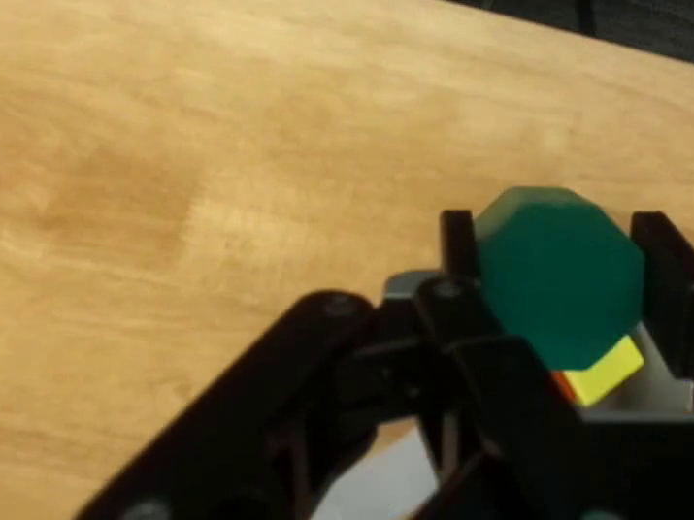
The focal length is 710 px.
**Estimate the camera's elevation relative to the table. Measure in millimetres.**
288

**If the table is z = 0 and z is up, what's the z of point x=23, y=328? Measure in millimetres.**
0

